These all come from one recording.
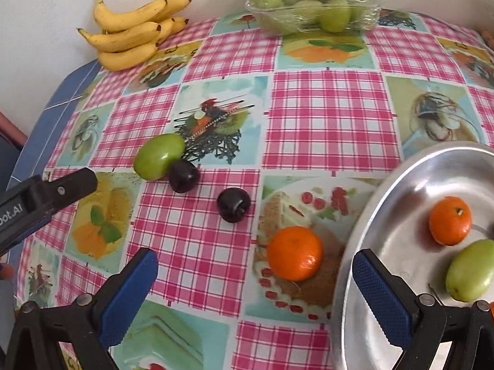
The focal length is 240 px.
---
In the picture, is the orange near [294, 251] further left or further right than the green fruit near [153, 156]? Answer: right
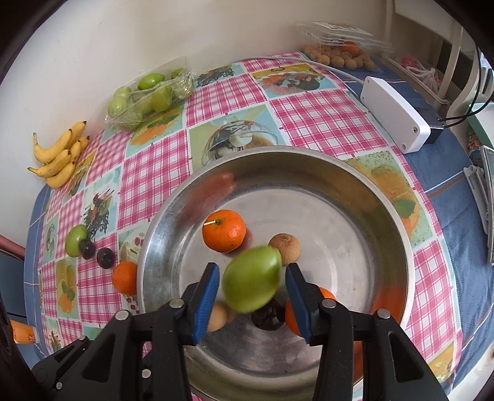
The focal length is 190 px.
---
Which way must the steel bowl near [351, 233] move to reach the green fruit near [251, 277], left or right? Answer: left
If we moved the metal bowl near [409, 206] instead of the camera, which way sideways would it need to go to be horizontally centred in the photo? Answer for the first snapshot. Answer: left
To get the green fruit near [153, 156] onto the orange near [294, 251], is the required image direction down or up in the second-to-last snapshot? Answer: down
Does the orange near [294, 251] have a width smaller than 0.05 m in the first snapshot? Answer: yes
